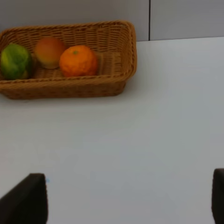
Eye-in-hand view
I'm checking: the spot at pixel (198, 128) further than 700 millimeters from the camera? nope
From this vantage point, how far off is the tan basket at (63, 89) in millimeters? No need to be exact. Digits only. 526
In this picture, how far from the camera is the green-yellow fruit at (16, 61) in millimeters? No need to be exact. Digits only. 545
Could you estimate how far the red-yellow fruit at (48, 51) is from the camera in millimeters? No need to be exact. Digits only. 594
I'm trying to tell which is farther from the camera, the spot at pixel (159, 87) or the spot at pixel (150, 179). spot at pixel (159, 87)
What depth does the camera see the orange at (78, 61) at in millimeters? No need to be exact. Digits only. 538
